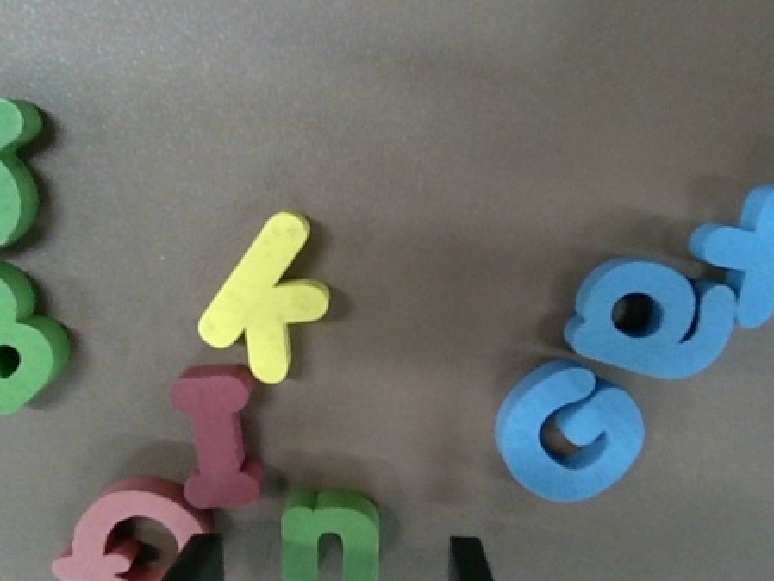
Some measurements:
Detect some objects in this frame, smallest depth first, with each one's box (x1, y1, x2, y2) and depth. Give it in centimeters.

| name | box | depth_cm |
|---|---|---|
| blue foam letter | [565, 259, 736, 379] | 14.6 |
| pink foam letter | [171, 365, 264, 509] | 14.8 |
| blue foam letter | [496, 360, 645, 502] | 15.0 |

